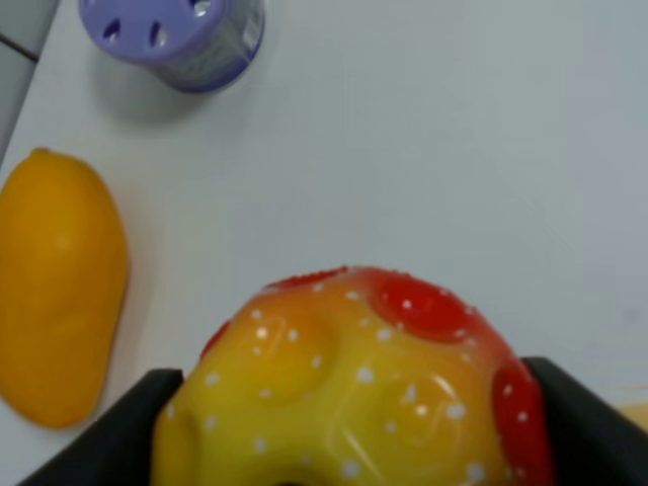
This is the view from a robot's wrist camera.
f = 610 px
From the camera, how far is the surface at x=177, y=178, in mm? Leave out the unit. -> 306
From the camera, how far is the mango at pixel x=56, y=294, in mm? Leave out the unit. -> 276
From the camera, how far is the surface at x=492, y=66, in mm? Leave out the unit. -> 267
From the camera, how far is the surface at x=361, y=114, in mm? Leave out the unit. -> 279
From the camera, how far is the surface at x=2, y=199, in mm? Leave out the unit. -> 296
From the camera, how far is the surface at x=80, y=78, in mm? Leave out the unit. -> 343
